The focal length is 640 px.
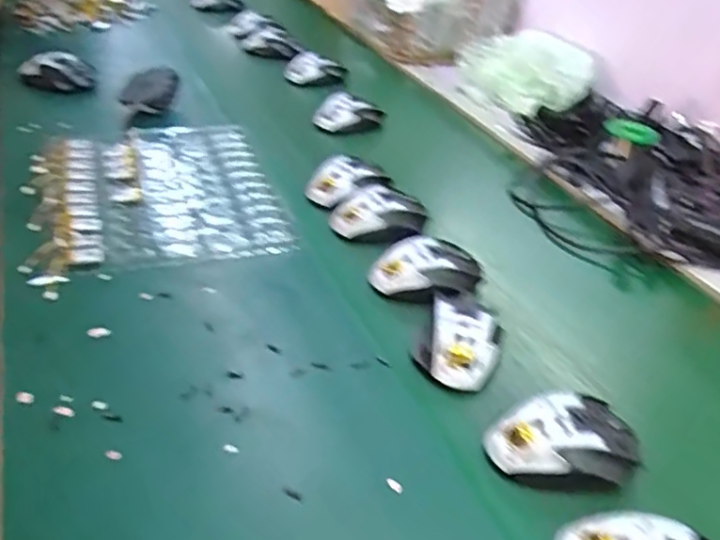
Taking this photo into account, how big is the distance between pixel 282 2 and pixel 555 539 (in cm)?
164.1

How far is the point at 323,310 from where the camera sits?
60.8cm

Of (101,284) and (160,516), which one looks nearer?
(160,516)

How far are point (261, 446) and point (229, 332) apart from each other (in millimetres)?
133

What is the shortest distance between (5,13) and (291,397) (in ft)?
3.657

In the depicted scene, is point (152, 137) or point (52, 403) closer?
point (52, 403)

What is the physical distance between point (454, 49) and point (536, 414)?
93.3cm

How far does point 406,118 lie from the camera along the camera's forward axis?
1268mm

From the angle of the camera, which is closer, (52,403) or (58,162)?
(52,403)

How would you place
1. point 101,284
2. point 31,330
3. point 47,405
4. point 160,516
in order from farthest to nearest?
1. point 101,284
2. point 31,330
3. point 47,405
4. point 160,516

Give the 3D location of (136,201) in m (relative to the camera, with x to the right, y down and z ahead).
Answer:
(-0.255, -0.078, 0.733)

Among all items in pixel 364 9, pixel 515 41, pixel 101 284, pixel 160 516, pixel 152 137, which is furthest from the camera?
pixel 364 9

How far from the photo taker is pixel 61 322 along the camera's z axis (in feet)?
1.837

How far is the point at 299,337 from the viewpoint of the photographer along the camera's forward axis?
0.570 m

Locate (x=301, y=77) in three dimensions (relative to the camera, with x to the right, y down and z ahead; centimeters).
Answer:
(-10.1, -33.1, 110.5)

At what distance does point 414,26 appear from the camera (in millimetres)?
1260

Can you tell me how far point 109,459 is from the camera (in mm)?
445

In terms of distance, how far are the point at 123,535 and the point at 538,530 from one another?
0.909ft

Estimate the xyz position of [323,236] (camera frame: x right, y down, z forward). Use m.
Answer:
(-0.041, -0.038, 0.729)

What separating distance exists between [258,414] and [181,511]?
92 mm

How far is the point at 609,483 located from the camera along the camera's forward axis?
48.7 centimetres

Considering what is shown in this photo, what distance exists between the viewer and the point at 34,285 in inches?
23.31

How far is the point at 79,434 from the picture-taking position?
46.5 cm
